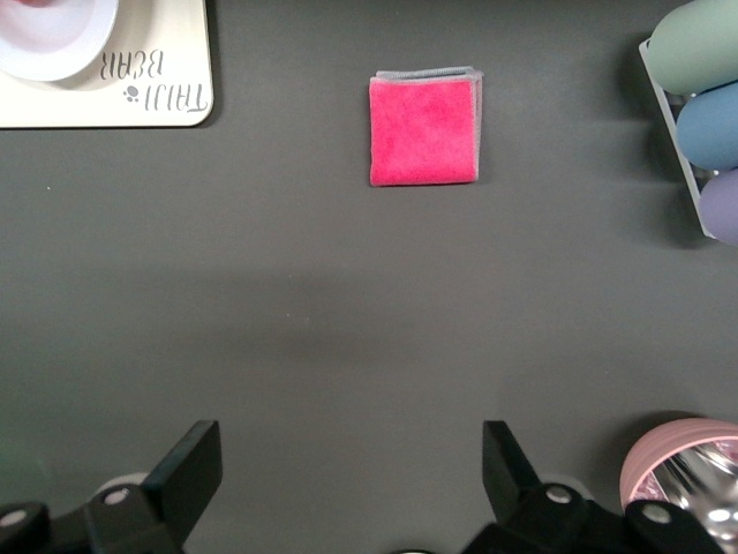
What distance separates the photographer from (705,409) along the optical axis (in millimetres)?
541

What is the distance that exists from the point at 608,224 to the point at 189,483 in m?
0.51

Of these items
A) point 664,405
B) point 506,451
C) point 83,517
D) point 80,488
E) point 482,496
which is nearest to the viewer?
point 83,517

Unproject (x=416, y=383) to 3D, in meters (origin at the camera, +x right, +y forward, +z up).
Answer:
(0.057, 0.579, -0.136)

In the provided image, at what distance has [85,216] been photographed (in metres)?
0.58

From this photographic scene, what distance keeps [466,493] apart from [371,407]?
17.7 cm

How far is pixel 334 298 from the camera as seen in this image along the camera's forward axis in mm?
566

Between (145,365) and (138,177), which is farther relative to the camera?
(145,365)

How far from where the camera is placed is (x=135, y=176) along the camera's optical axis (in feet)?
1.84

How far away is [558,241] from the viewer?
517 millimetres

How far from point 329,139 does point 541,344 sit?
0.36 meters

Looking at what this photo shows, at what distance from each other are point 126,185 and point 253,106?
197mm

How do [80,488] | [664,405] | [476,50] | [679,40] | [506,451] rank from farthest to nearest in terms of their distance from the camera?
[80,488] → [664,405] → [476,50] → [679,40] → [506,451]

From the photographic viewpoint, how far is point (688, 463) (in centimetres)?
50.9

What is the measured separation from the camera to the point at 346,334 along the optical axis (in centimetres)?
57.6

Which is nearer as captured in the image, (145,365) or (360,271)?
(360,271)

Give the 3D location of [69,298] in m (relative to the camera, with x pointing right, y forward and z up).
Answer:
(-0.420, 0.614, -0.027)

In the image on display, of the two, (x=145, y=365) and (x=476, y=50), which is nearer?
(x=476, y=50)

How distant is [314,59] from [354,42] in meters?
0.05

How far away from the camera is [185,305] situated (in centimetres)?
59.4

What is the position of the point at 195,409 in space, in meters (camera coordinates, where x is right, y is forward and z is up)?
(-0.251, 0.630, -0.185)

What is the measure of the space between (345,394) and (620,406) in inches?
13.75

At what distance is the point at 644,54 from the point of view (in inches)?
17.72
